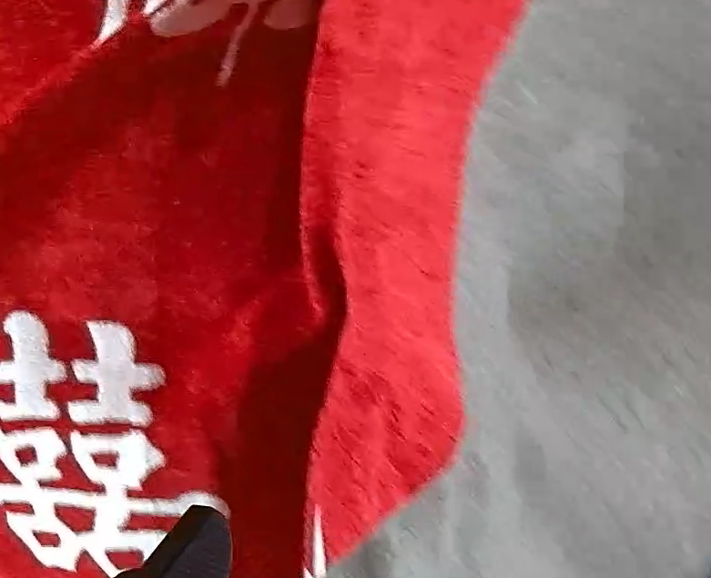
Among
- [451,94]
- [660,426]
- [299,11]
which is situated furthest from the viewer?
[299,11]

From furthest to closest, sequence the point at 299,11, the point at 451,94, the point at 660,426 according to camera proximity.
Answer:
the point at 299,11
the point at 451,94
the point at 660,426

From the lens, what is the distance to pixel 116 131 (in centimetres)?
29.2

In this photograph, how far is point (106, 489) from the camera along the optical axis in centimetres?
33.3

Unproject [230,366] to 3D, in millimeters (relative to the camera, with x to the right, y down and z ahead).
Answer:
(-77, 46, 337)

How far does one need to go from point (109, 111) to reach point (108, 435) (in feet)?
0.642

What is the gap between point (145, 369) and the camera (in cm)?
33.1

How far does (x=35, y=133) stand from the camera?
0.929 feet

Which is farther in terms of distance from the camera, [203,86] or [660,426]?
[203,86]

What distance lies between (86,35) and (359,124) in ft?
0.560

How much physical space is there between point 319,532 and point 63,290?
0.226 metres

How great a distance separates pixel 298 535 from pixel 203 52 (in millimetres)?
333

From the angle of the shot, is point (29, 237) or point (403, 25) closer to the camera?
point (403, 25)

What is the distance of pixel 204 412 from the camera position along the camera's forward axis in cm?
33.7

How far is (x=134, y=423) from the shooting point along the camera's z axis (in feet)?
1.091

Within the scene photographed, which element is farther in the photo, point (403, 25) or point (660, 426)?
point (403, 25)

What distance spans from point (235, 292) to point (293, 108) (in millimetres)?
113

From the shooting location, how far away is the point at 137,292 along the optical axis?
1.066 ft

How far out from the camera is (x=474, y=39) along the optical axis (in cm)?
17.8

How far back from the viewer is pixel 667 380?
112mm

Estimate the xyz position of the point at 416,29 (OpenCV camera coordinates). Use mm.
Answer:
(20, -104, 208)

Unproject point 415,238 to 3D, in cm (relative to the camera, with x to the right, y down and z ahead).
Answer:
(2.3, -2.0, 22.1)

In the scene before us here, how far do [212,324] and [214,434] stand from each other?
69mm
